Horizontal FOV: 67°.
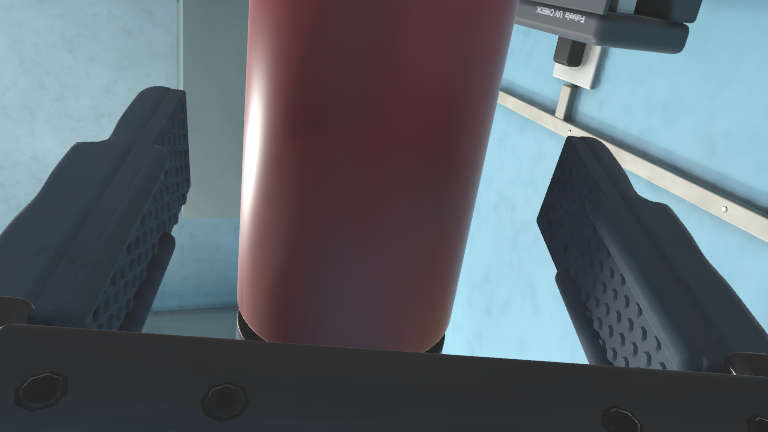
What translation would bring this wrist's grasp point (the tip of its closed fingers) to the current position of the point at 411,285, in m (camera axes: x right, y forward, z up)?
(0.010, 0.016, -0.035)

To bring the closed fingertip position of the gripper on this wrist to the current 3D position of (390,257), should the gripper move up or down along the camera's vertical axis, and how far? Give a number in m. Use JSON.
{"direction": "down", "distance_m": 0.026}

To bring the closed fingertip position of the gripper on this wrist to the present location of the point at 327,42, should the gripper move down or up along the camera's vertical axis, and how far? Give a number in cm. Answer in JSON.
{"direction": "up", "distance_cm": 2.7}

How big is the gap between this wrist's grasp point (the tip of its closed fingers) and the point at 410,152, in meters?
0.009

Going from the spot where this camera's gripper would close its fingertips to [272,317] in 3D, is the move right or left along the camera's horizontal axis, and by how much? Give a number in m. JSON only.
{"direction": "left", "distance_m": 0.032}

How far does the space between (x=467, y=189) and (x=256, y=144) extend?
6.1 centimetres

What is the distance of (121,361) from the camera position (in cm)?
6.2

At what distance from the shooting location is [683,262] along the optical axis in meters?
0.11

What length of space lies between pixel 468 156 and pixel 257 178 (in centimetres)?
6.0

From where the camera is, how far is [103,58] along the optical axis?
2.54m

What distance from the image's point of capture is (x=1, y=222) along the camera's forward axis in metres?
2.69

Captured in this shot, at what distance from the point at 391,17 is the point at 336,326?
0.09 m

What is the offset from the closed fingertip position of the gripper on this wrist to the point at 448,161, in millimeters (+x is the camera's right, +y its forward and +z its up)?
(19, 4, 0)

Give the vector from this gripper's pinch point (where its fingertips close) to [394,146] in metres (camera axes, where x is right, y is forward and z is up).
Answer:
(0.005, -0.004, 0.003)

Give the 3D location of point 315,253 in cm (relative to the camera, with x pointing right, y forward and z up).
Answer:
(-1.9, 16.2, -1.0)

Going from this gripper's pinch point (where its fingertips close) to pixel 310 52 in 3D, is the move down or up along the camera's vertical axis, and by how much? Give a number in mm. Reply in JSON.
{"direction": "up", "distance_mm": 25}

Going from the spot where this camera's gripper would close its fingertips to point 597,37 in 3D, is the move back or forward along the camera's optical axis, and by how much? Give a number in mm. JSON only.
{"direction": "forward", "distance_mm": 304}

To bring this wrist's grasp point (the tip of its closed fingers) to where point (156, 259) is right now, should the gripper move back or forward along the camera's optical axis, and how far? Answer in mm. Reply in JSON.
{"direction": "back", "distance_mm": 30}

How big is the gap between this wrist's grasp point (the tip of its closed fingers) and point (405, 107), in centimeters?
1.7

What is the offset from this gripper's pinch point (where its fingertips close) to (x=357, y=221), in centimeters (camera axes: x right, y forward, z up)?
(-0.5, 0.3, -1.6)
